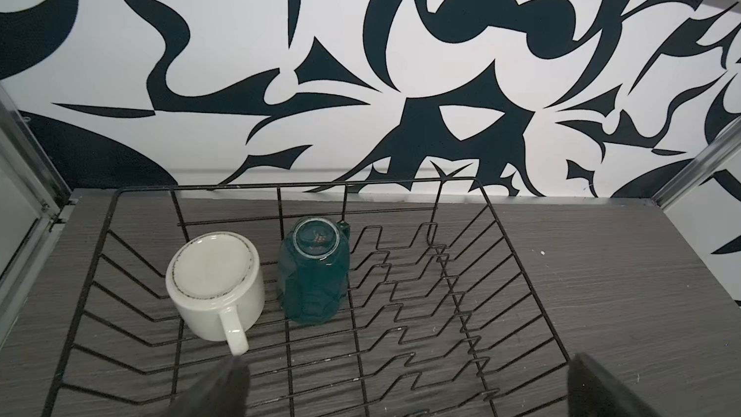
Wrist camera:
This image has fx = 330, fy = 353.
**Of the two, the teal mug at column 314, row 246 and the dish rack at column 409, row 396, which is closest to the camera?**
The teal mug

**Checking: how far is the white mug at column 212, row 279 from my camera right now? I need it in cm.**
31.8 centimeters

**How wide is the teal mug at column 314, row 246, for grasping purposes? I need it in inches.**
2.9 inches

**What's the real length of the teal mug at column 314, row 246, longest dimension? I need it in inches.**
4.8 inches

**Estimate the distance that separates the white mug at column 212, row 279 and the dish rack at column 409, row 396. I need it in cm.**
25.5 centimeters

